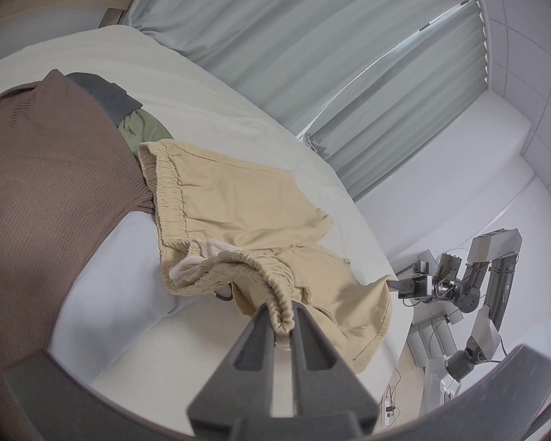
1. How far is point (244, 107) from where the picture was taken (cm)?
77.4
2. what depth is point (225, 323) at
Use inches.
6.9
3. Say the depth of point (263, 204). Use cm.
35.6
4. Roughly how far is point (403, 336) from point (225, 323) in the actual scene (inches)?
29.8
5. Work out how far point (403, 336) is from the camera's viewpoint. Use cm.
52.4
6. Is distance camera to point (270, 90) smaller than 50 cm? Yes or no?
no
